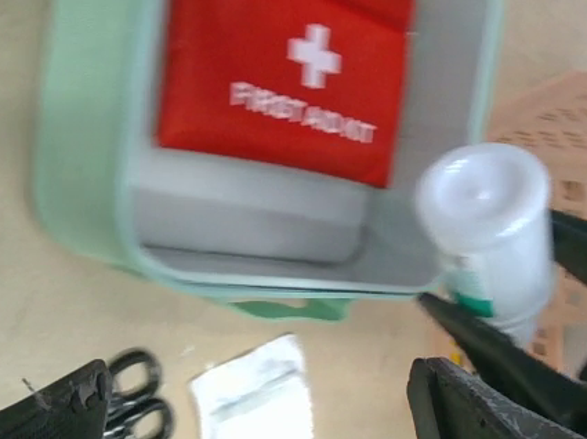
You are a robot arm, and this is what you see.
- lens-to-white bottle at [482, 189] distance (mm): 209
- the white bottle at [482, 189] size along longest axis (mm): 70
